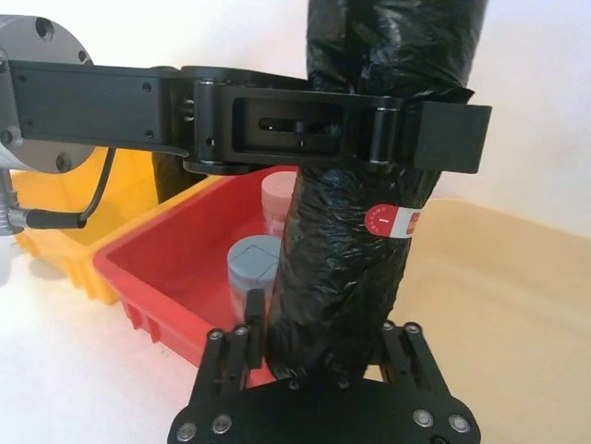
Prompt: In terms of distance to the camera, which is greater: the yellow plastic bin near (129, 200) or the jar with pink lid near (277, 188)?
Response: the yellow plastic bin

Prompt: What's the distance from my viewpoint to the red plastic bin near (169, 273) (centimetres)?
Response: 34.3 cm

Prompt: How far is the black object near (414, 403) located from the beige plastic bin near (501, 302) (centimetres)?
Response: 31.0 cm

